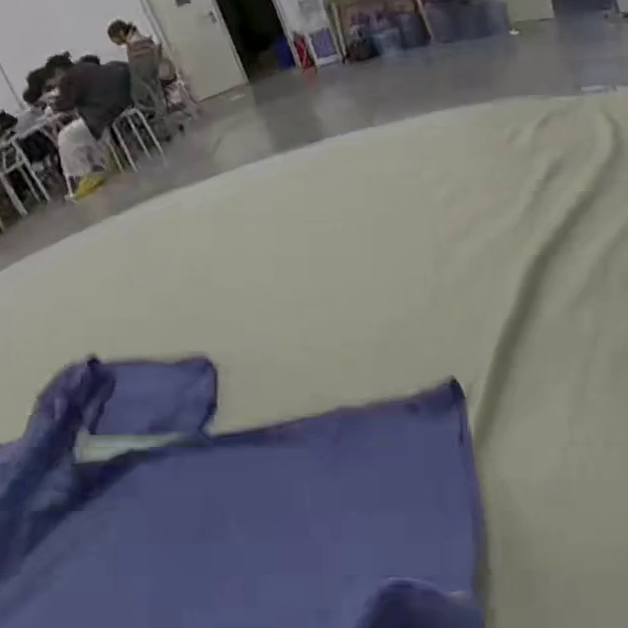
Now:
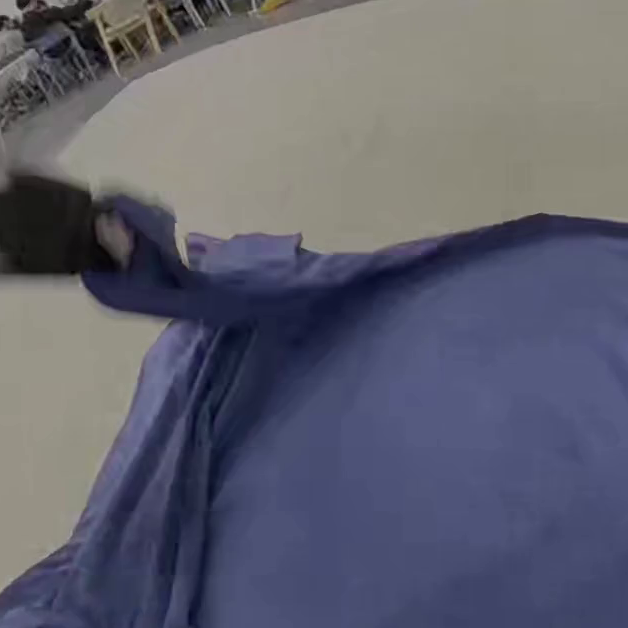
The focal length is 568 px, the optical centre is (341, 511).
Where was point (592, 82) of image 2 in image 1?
[226, 313]
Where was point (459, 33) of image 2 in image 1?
[141, 263]
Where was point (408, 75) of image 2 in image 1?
[79, 336]
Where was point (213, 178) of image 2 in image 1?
out of view
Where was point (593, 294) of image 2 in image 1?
out of view
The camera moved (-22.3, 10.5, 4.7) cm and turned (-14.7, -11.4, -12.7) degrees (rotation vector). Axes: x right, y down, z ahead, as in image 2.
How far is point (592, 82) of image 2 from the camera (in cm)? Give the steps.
In image 1: (226, 313)
Lens distortion: too large to triangulate
Depth ≈ 46.6 cm
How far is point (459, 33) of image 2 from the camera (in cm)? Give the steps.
In image 1: (141, 263)
Lens distortion: too large to triangulate
Depth ≈ 64.0 cm
